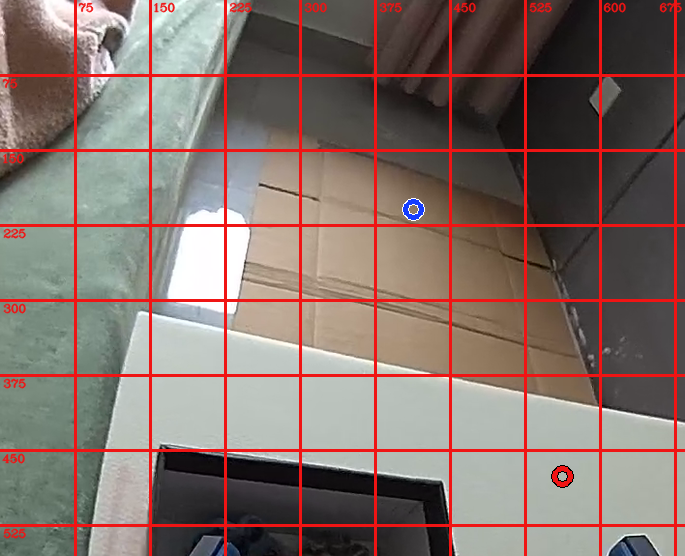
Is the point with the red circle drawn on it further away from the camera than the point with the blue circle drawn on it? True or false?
false

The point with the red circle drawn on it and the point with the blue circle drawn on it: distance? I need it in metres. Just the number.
1.02

